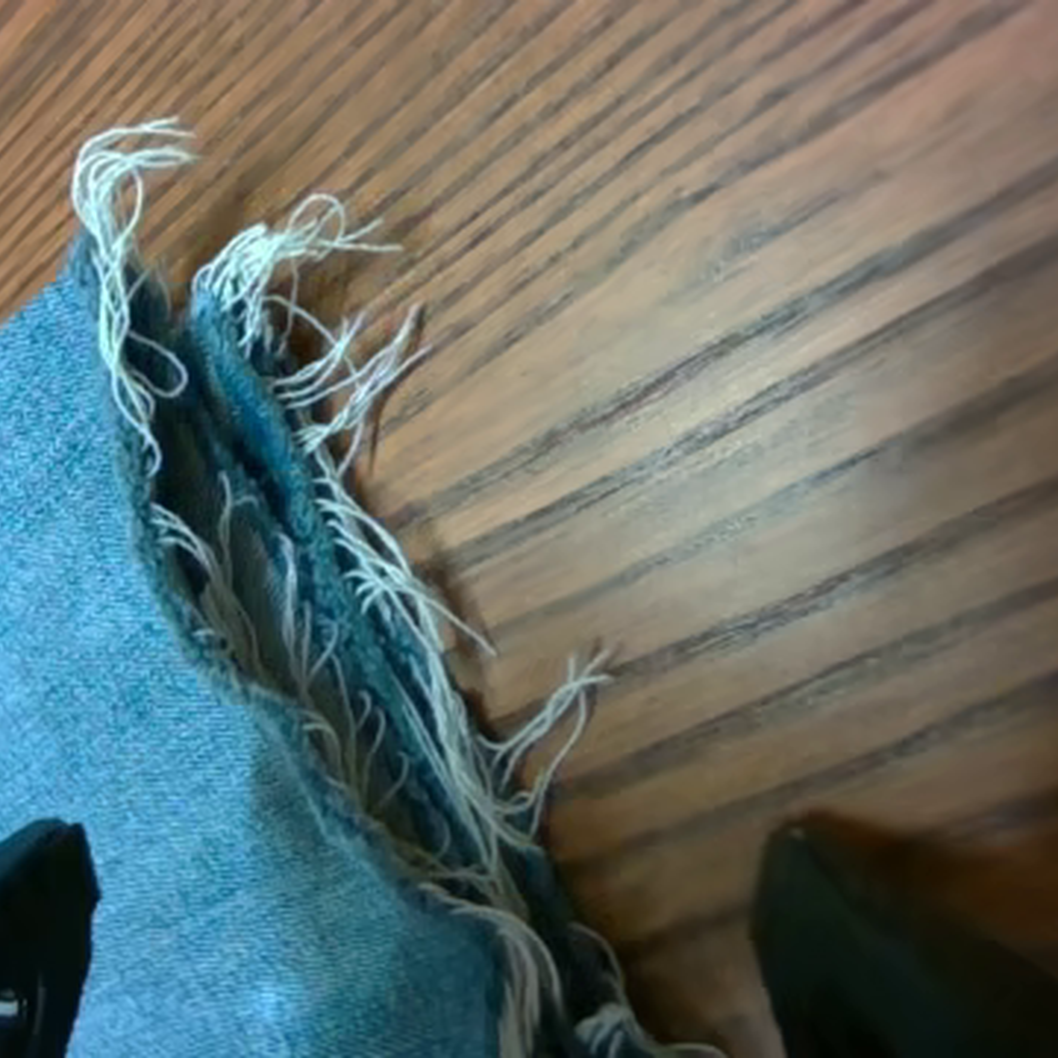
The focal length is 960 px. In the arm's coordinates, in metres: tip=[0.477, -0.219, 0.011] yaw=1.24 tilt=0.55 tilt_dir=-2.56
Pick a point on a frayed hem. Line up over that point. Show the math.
Frayed hem: at (318, 559)
Going straight down, the gripper lands at: (488, 813)
Error right in the picture ≈ -0.022 m
Error up in the picture ≈ 0.028 m
Picture right, in the arm's axes = (cos(yaw), sin(yaw)) = (cos(1.24), sin(1.24)) = (0.325, 0.946)
Picture up, in the arm's axes = (-sin(yaw), cos(yaw)) = (-0.946, 0.325)
Move = error right × picture right + error up × picture up = -0.022 × (0.325, 0.946) + 0.028 × (-0.946, 0.325) = (-0.034, -0.012) m
Goal = tip + move = (0.477, -0.219) + (-0.034, -0.012) = (0.443, -0.231) m
Length of the move = √((-0.034)² + (-0.012)²) = 0.036 m
Lined up before the move (within 0.02 m)? 0.036 ≥ 0.02, so no
